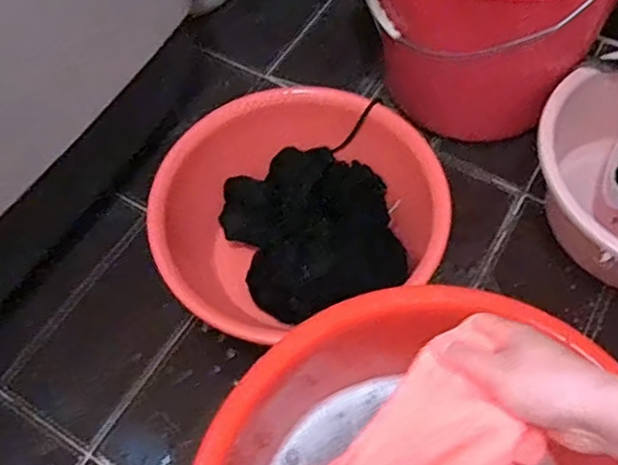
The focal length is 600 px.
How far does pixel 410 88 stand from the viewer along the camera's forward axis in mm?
959

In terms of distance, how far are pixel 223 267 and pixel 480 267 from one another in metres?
0.351

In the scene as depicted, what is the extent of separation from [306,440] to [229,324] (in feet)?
0.528

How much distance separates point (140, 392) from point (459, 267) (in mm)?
458

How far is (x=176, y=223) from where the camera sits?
78.9 cm

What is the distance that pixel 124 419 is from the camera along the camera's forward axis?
73.5 cm

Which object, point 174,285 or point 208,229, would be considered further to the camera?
point 208,229

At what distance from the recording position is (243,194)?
2.728 ft

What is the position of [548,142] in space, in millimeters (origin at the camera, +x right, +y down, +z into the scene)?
(298, -112, 743)

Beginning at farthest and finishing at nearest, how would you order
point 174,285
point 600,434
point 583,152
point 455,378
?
point 583,152 > point 174,285 > point 455,378 > point 600,434

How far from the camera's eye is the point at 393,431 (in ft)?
1.361

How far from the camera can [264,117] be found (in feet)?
2.717

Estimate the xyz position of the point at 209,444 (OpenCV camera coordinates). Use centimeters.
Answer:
(-7.1, 15.3, 43.0)

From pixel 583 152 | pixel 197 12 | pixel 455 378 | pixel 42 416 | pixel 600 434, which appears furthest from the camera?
pixel 197 12

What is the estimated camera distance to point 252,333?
656mm

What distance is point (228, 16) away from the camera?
108.2cm

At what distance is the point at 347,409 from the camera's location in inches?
23.02

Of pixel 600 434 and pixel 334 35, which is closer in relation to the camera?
pixel 600 434

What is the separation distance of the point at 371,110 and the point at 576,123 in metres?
0.331

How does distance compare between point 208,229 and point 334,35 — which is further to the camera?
point 334,35

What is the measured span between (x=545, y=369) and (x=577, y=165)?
0.628 m

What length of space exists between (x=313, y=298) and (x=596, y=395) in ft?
1.364

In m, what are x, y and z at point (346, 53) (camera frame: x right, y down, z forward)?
(0.071, -0.340, 1.146)
